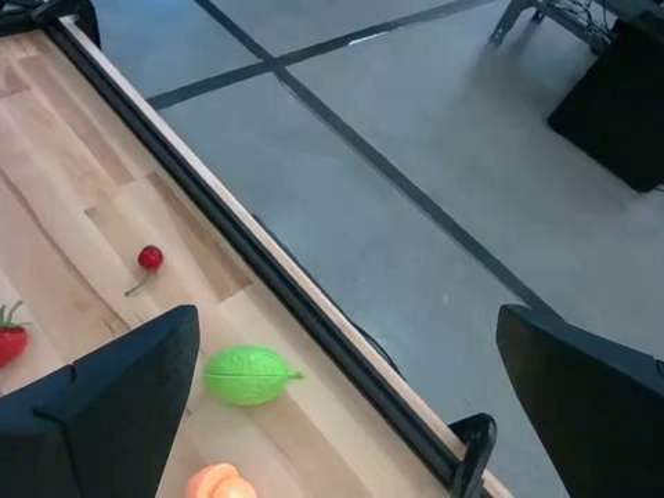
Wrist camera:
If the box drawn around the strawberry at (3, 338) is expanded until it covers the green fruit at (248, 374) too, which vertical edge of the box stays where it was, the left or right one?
left
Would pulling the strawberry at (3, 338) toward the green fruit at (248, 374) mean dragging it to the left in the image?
no
